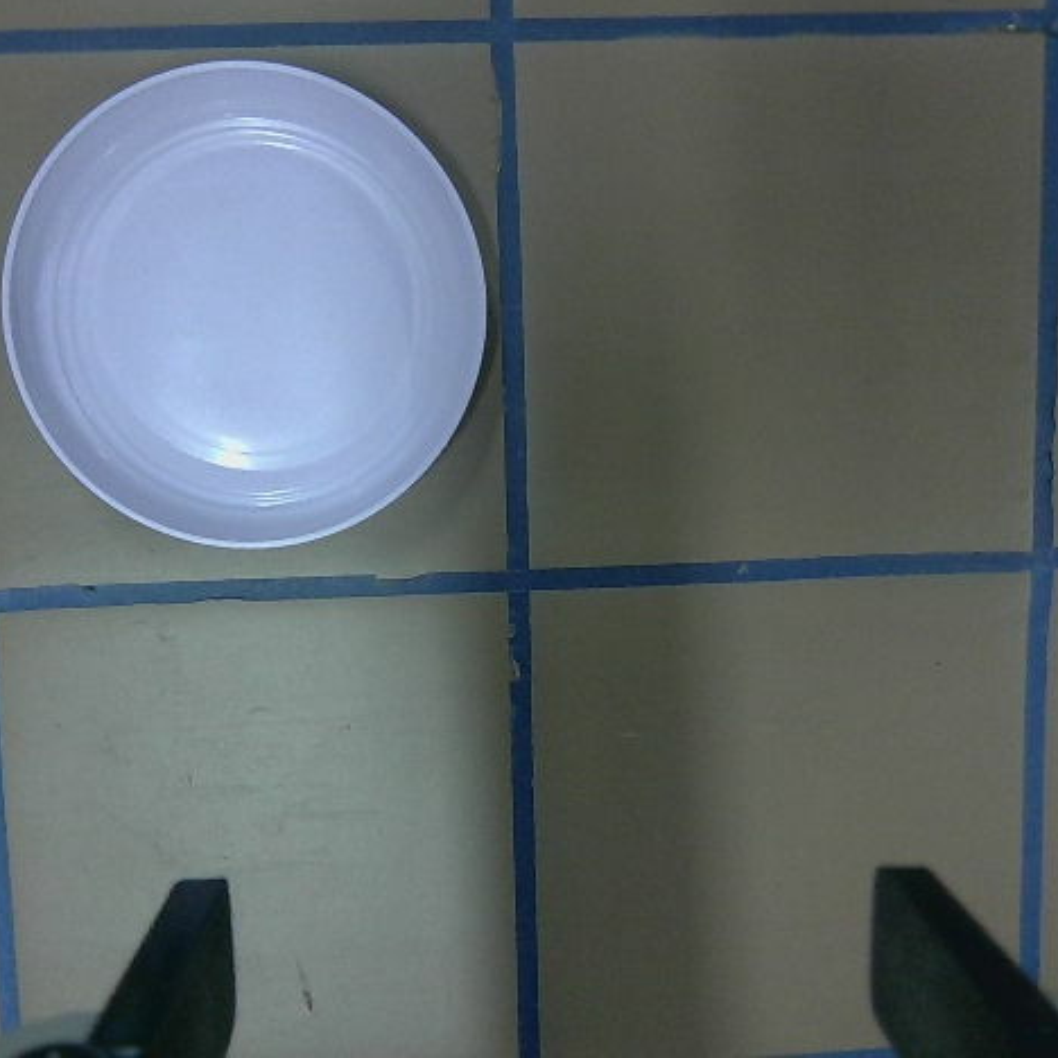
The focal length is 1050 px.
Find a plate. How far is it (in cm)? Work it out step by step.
Position in the image: (245, 310)
Endpoints: (244, 62), (244, 545)
Apparent span = 545 - 62 = 483 px
True span ~ 19.8 cm
Distance = focal length * true span / apparent span = 1050 * 19.8 / 483 = 43.0 cm
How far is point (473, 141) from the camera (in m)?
0.455
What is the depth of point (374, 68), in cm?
45.1
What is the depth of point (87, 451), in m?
0.446
